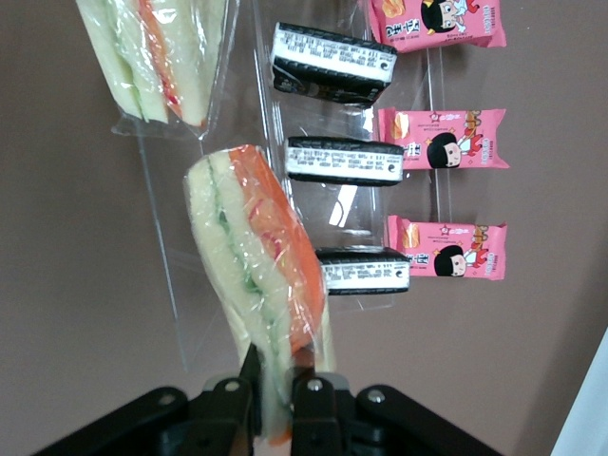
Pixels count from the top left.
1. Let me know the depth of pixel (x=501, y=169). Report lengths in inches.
Approximately 15.1 inches.
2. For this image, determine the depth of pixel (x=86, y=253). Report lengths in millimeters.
I'd say 357 millimeters.
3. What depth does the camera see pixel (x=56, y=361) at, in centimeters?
Somewhere near 37.0 centimeters.
